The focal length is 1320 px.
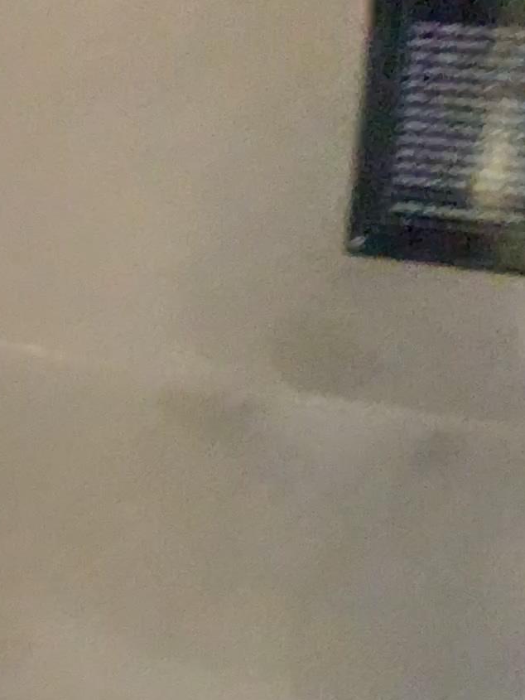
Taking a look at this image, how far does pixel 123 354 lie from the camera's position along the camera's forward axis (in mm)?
1161

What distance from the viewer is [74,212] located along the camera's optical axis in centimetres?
117

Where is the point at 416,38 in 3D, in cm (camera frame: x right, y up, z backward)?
(12, 23, -102)

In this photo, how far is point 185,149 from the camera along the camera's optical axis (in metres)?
1.11

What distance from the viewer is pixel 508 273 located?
40.1 inches

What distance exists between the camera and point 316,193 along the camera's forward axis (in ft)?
3.53

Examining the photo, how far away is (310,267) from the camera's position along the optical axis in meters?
1.09

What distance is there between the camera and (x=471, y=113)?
3.33 feet

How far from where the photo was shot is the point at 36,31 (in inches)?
45.3

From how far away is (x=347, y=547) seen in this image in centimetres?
110

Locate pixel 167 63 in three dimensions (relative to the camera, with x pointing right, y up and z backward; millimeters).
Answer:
(-77, 232, -1107)
